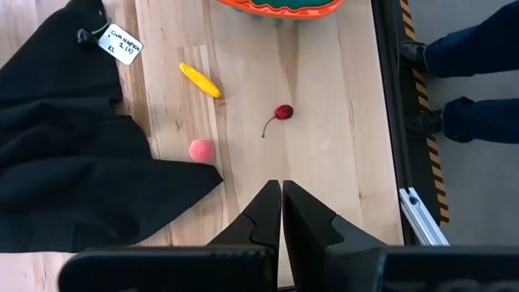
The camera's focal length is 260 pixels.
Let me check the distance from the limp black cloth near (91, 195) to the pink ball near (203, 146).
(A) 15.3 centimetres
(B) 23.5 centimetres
(A) 15.3 centimetres
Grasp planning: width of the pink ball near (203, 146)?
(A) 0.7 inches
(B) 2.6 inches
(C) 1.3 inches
(C) 1.3 inches
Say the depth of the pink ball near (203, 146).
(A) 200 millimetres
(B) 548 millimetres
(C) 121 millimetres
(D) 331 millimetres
(D) 331 millimetres
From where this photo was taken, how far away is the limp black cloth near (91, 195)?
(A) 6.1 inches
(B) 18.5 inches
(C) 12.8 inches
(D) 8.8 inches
(C) 12.8 inches
